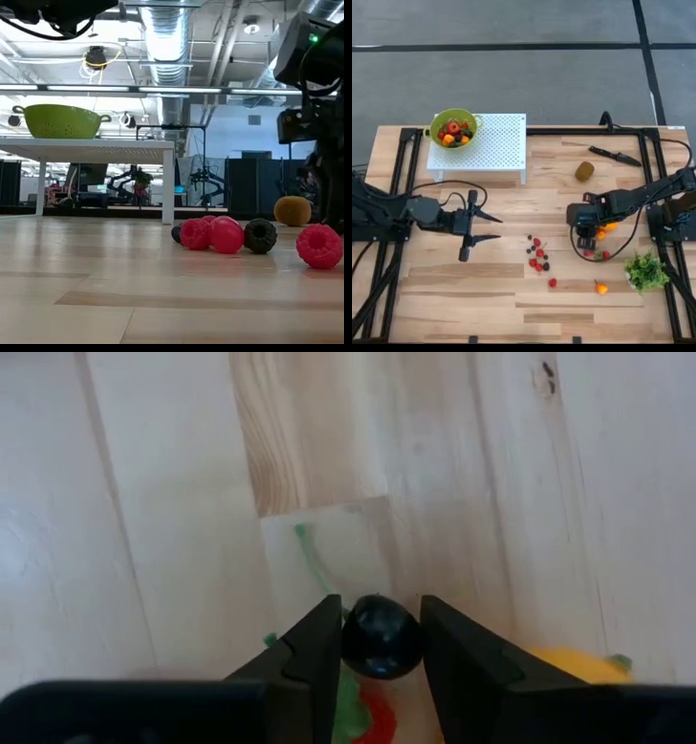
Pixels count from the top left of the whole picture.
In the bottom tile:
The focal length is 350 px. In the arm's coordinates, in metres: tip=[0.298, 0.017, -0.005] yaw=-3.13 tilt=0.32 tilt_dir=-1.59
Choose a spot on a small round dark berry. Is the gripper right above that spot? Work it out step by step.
Small round dark berry: pixel (380, 638)
Spot straight below the gripper: (383, 608)
Error right in the image ~ -0.002 m
Error up in the image ~ -0.005 m
Image right, in the arm's axes = (cos(yaw), sin(yaw)) = (cos(-3.13), sin(-3.13)) = (-1.000, -0.012)
Image up, in the arm's axes = (-sin(yaw), cos(yaw)) = (0.012, -1.000)
Move = error right * image right + error up * image up = -0.002 * (-1.000, -0.012) + (-0.005) * (0.012, -1.000) = (0.002, 0.005) m
Goal = tip + move = (0.298, 0.017) + (0.002, 0.005) = (0.300, 0.022) m
Length of the move = sqrt(0.002**2 + 0.005**2) = 0.005 m
Lined up (within 0.02 m)? 0.005 < 0.02, so yes
